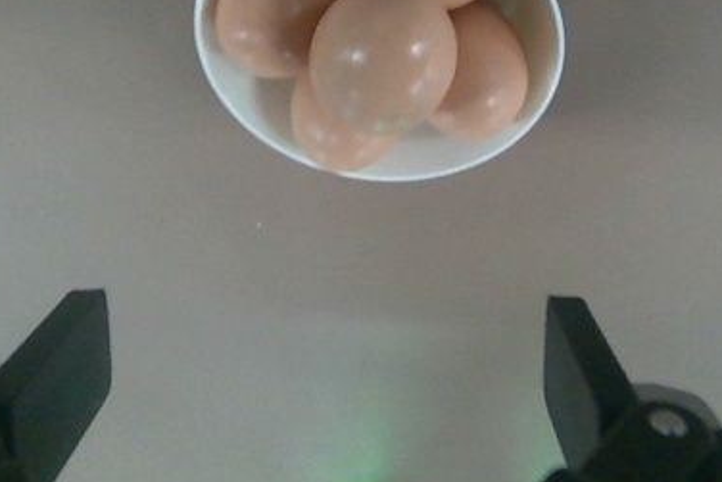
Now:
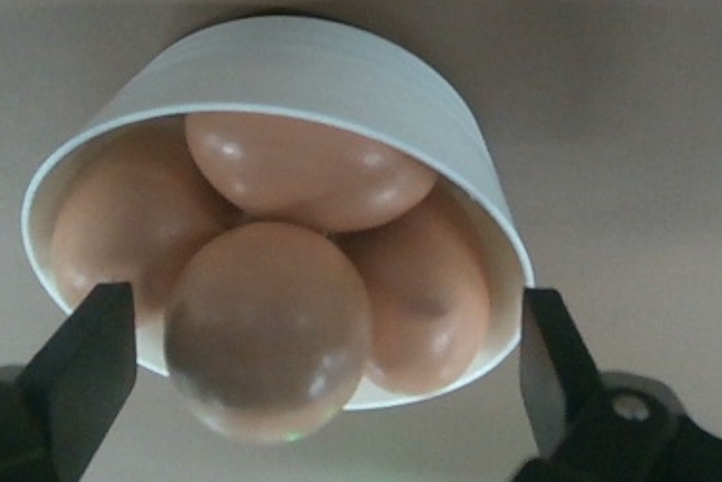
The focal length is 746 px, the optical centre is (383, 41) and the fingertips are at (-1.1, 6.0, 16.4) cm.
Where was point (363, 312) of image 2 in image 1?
[453, 48]
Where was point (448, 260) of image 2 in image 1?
[502, 45]
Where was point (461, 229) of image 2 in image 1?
[511, 28]
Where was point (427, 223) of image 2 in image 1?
[487, 17]
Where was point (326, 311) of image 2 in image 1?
[427, 36]
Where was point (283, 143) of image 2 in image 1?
out of view
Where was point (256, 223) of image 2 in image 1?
out of view
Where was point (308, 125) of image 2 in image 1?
out of view
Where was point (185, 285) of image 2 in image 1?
[325, 20]
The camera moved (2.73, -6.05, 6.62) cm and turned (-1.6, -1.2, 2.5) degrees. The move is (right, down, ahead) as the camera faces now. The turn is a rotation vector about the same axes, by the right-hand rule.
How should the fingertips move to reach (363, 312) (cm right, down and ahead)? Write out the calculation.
Same point in image 1: (453, 48)
Lens distortion: small
With the camera's turn undone = (453, 48) rotated by (1.6, 1.2, -2.5) degrees = (469, 24)
Parallax in y = 24 - 312 = -288 px
Pixels from centre = 24 - 41 = -17 px
Depth = (focal length * move down - pixels from centre * move ahead) / parallax = (746 * (-6.05) - (-17) * 6.62) / (-288) = (-4513.3 - (-112.54)) / (-288) = -4400.76 / (-288) = 15.3 cm
Right of the camera = (x - centre x) * depth / focal length = (363 - 383) * 15.3 / 746 = -0.4 cm
Down from the camera = (y - centre y) * depth / focal length = (312 - 41) * 15.3 / 746 = 5.6 cm
Offset = (right, down, depth) - fingertips = (-0.4, 5.6, 15.3) - (-1.1, 6.0, 16.4) = (0.7, -0.4, -1.1) cm
Between the fingers? yes
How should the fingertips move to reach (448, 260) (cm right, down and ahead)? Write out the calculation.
Same point in image 1: (502, 45)
Lens distortion: small
With the camera's turn undone = (502, 45) rotated by (1.6, 1.2, -2.5) degrees = (518, 19)
Parallax in y = 19 - 260 = -241 px
Pixels from centre = 19 - 41 = -22 px
Depth = (focal length * move down - pixels from centre * move ahead) / parallax = (746 * (-6.05) - (-22) * 6.62) / (-241) = (-4513.3 - (-145.64)) / (-241) = -4367.66 / (-241) = 18.1 cm
Right of the camera = (x - centre x) * depth / focal length = (448 - 383) * 18.1 / 746 = 1.6 cm
Down from the camera = (y - centre y) * depth / focal length = (260 - 41) * 18.1 / 746 = 5.3 cm
Offset = (right, down, depth) - fingertips = (1.6, 5.3, 18.1) - (-1.1, 6.0, 16.4) = (2.7, -0.7, 1.7) cm
Between the fingers? no
